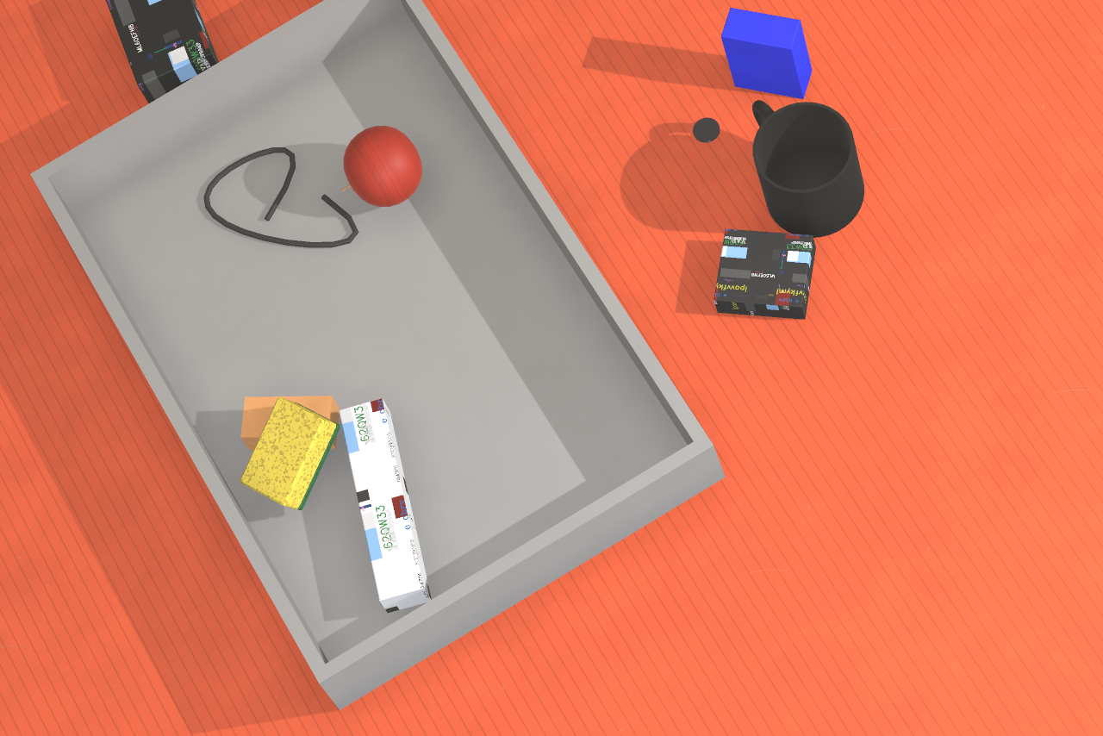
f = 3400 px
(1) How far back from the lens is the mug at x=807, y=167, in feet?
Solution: 10.3 feet
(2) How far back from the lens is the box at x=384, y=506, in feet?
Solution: 10.0 feet
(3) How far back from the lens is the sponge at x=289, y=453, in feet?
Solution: 10.0 feet
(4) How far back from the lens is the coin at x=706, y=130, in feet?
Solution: 10.4 feet
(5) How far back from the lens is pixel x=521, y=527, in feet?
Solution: 10.0 feet
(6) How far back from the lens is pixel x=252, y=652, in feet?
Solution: 10.0 feet
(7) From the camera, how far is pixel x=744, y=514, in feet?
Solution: 9.9 feet
